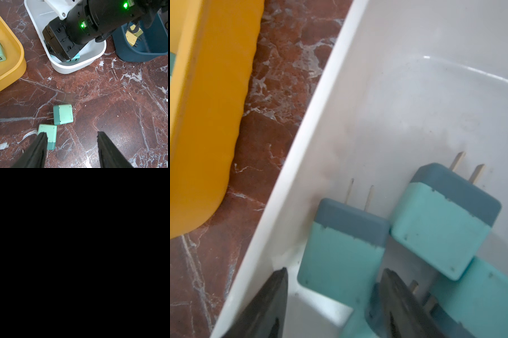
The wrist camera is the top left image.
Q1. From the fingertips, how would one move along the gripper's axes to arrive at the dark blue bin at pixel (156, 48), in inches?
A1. Head 11.7 in right, 1.7 in up and 11.2 in forward.

